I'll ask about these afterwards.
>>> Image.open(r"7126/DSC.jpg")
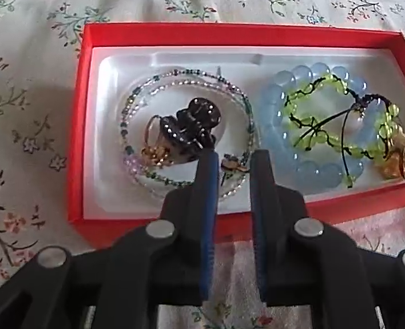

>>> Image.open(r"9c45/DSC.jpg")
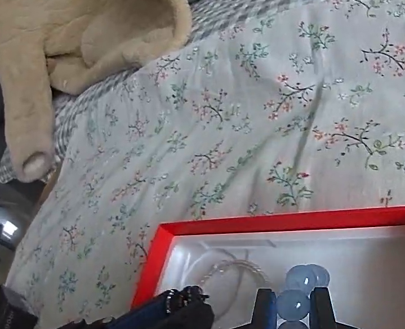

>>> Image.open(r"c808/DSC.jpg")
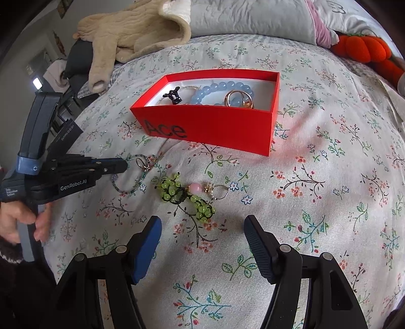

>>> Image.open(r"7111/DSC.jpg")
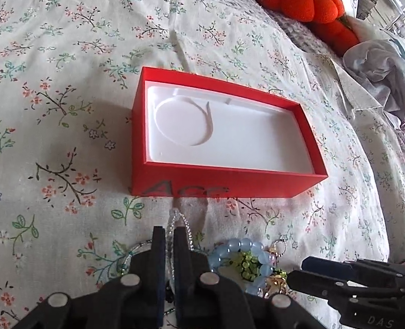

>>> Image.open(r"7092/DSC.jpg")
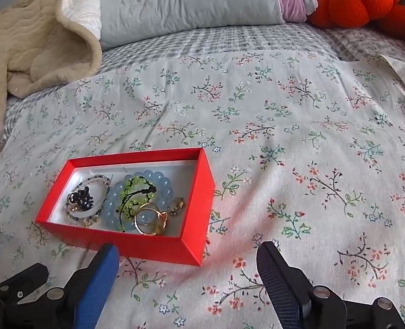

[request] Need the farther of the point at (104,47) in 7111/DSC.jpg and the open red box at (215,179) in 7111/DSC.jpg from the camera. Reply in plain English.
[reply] The point at (104,47) in 7111/DSC.jpg is further away.
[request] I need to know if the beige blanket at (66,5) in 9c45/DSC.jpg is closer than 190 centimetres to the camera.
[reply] yes
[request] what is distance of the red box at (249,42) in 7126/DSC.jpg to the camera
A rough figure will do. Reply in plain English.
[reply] 17 centimetres.
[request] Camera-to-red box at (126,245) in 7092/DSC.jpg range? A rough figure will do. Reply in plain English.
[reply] Approximately 19 centimetres.
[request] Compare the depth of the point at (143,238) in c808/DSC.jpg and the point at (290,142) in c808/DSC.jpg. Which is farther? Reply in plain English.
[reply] The point at (290,142) in c808/DSC.jpg is the more distant one.
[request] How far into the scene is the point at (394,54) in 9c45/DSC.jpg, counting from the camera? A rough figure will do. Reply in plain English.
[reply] 29 centimetres from the camera.
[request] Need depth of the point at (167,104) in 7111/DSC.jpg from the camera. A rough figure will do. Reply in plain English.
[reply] Approximately 19 centimetres.
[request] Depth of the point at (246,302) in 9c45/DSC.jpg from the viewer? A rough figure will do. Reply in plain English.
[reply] That's 18 centimetres.
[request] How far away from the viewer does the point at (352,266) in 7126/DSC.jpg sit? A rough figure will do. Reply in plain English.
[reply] Somewhere near 7 centimetres.
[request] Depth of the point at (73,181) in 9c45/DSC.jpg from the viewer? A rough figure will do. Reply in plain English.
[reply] Its depth is about 59 centimetres.
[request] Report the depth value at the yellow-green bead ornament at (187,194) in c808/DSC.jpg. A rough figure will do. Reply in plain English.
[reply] Approximately 15 centimetres.
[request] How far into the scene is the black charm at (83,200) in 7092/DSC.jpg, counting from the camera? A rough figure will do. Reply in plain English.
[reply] Looks like 22 centimetres.
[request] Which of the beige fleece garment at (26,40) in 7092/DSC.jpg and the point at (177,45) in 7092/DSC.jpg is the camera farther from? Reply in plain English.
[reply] The beige fleece garment at (26,40) in 7092/DSC.jpg lies farther out.
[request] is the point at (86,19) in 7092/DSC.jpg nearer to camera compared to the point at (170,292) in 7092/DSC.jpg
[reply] no
